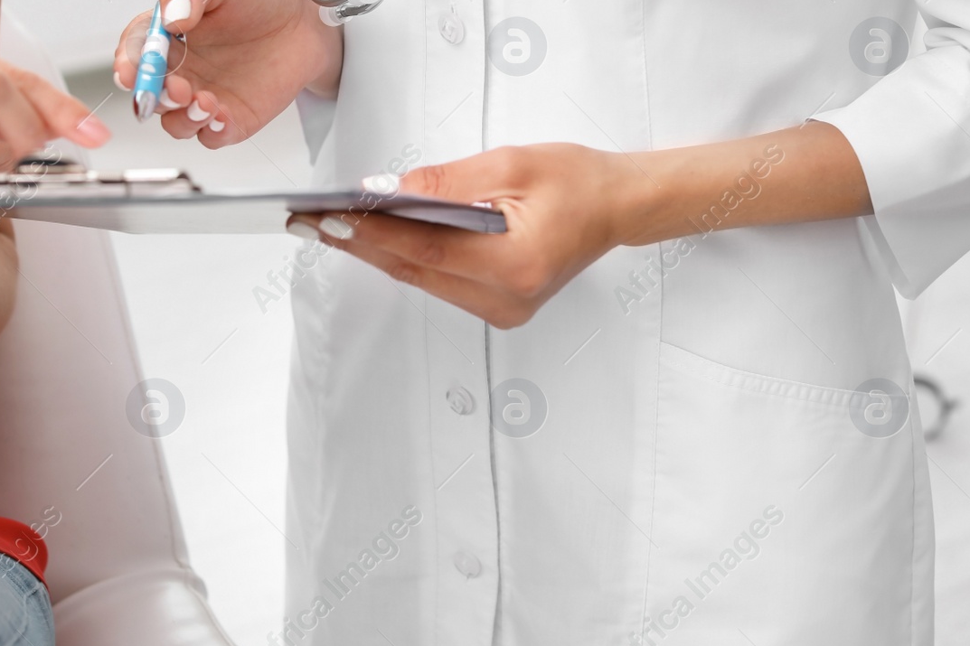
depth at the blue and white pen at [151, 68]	0.865 metres
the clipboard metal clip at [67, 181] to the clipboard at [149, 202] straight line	0.050 metres
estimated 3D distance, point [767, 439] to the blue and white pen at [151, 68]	0.340 metres
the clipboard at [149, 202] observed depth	0.696 metres
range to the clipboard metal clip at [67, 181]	0.730 metres
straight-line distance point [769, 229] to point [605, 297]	0.086 metres
